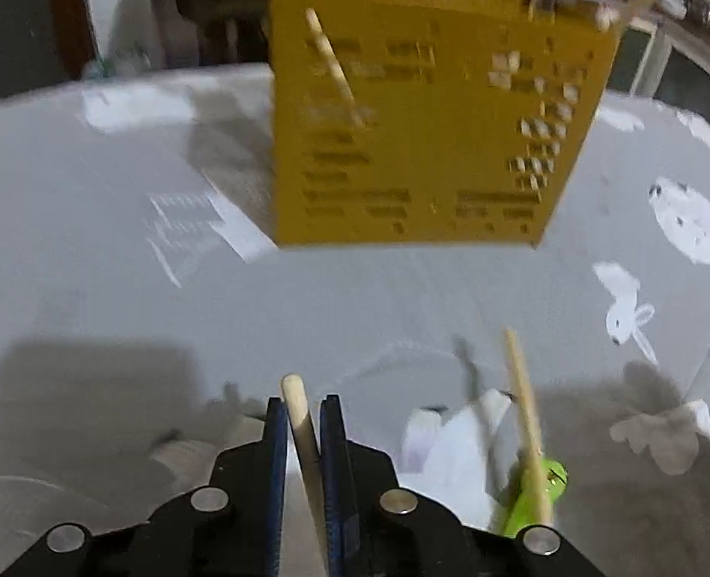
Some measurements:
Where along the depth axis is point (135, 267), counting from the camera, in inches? Somewhere near 8.2 inches.
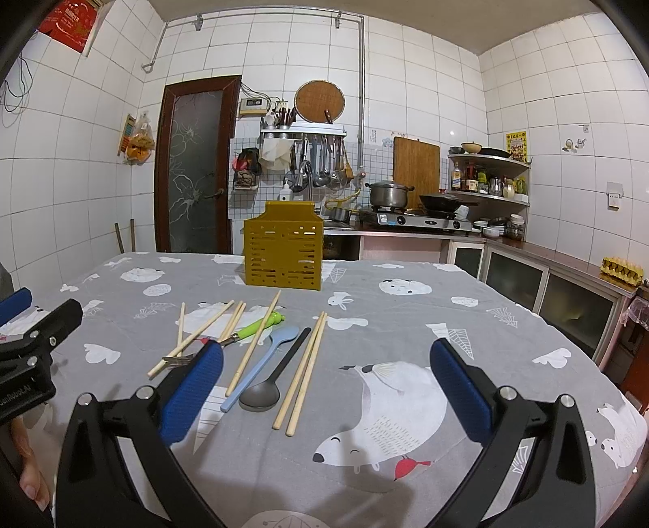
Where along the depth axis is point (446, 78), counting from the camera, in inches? Somewhere near 63.8 inches.
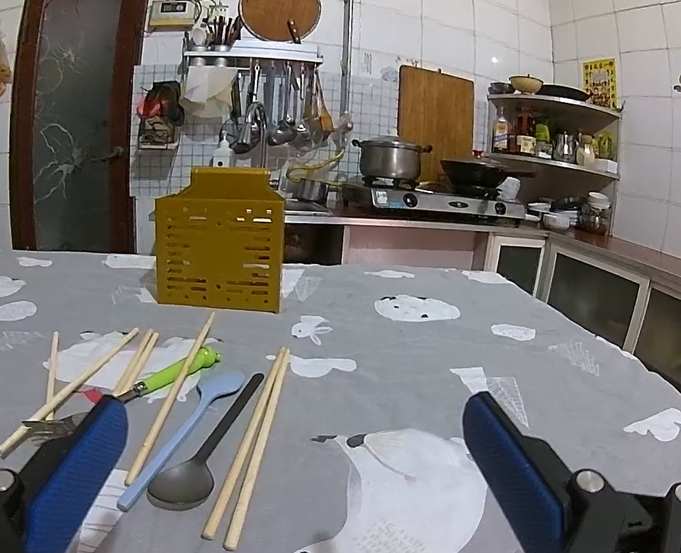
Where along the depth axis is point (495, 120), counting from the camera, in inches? Somewhere near 77.3 inches.
